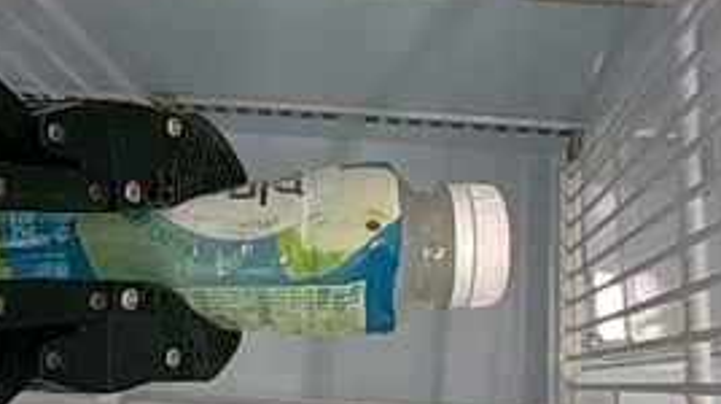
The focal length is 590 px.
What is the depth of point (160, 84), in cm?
35.9
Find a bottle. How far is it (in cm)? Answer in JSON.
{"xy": [310, 251], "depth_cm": 13.7}
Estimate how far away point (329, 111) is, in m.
0.379
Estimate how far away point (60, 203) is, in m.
0.120
